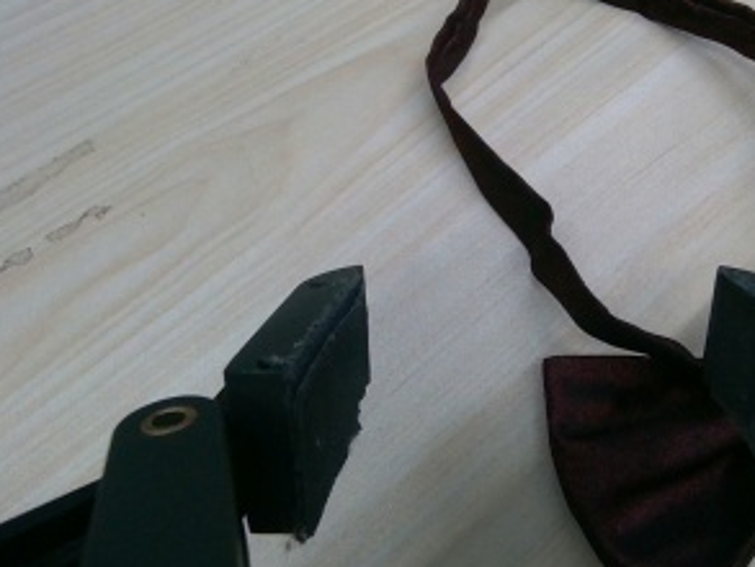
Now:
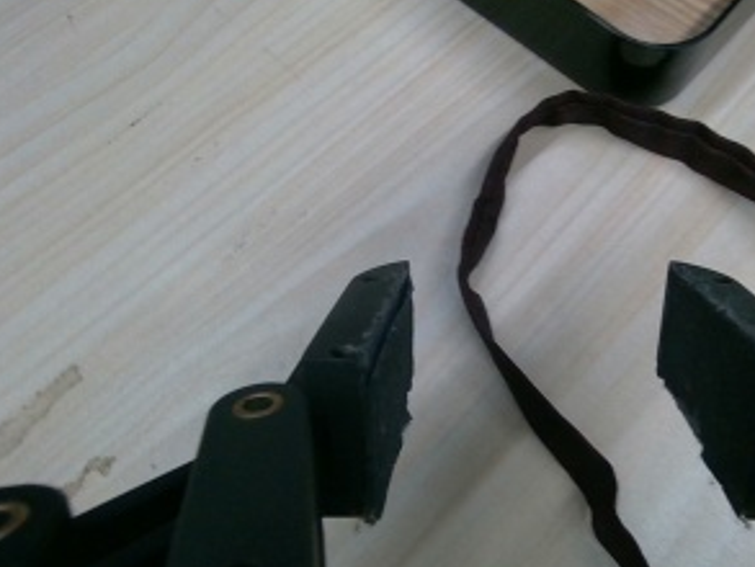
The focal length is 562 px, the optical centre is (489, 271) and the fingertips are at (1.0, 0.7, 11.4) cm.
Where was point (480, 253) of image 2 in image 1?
[452, 70]
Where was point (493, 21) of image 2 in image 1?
out of view
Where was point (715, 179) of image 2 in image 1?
[665, 21]
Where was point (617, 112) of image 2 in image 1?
out of view
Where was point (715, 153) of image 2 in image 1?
out of view
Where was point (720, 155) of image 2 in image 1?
out of view
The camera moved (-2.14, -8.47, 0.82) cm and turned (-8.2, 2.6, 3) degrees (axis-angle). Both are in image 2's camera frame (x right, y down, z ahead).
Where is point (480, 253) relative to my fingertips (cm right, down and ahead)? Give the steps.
Same point in image 1: (452, 70)
Lens distortion: small
Corrected for the turn = (452, 70) rotated by (8.2, -2.6, -3) degrees = (410, -24)
Parallax in y = -24 - 253 = -277 px
Pixels from centre = -24 - 271 = -295 px
Depth = (focal length · move down - pixels from centre · move ahead) / parallax = (562 · (-8.47) - (-295) · 0.82) / (-277) = (-4760.14 - (-241.9)) / (-277) = -4518.24 / (-277) = 16.3 cm
Right of the camera = (x - centre x) · depth / focal length = (480 - 489) · 16.3 / 562 = -0.3 cm
Down from the camera = (y - centre y) · depth / focal length = (253 - 271) · 16.3 / 562 = -0.5 cm
From the fingertips = (right, down, depth) - fingertips = (-0.3, -0.5, 16.3) - (1.0, 0.7, 11.4) = (-1.3, -1.2, 4.9) cm
Between the fingers? no
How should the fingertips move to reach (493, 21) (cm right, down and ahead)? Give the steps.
Same point in image 1: out of view, so can't triangulate
Depth ≈ 18.7 cm
Right of the camera = (x - centre x) · depth / focal length = (493 - 489) · 18.7 / 562 = 0.1 cm
Down from the camera = (y - centre y) · depth / focal length = (21 - 271) · 18.7 / 562 = -8.3 cm
From the fingertips = (right, down, depth) - fingertips = (0.1, -8.3, 18.7) - (1.0, 0.7, 11.4) = (-0.9, -9.0, 7.3) cm
Between the fingers? no
